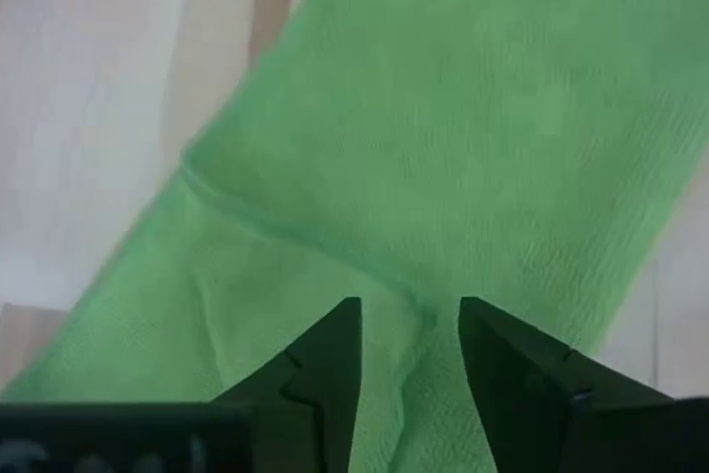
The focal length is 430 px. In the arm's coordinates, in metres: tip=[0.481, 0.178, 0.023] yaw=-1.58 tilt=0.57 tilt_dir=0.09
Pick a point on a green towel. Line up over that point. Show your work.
Green towel: at (449, 150)
Going straight down, the gripper lands at: (408, 315)
Gap right in the image ≈ 0.015 m
Gap up in the image ≈ 0.057 m
Image right, in the arm's axes = (cos(yaw), sin(yaw)) = (cos(-1.58), sin(-1.58)) = (-0.009, -1.000)
Image up, in the arm's axes = (-sin(yaw), cos(yaw)) = (1.000, -0.009)
Move = gap right × image right + gap up × image up = 0.015 × (-0.009, -1.000) + 0.057 × (1.000, -0.009) = (0.057, -0.016) m
Target = tip + move = (0.481, 0.178) + (0.057, -0.016) = (0.538, 0.162) m
Distance to move = √(0.057² + (-0.016)²) = 0.059 m
Already lined up (within 0.02 m)? 0.059 ≥ 0.02, so no
